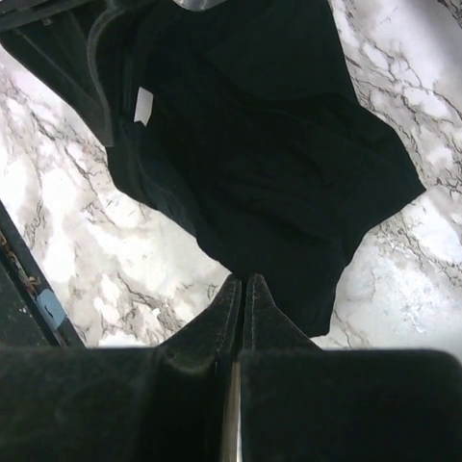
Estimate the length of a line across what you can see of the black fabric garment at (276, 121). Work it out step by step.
Actual size ~ 17.1 cm
Opposite edges: (190, 232), (339, 41)
Size in the image = sqrt((339 - 190)**2 + (232 - 41)**2) = 242 px
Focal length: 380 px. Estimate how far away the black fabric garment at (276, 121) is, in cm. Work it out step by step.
Depth = focal length * actual size / size in the image = 380 * 17.1 / 242 = 26.9 cm
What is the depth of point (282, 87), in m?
0.254
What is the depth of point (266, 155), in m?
0.260
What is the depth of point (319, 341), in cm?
29.0
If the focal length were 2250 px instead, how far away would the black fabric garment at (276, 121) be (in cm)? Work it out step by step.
Depth = focal length * actual size / size in the image = 2250 * 17.1 / 242 = 159.0 cm
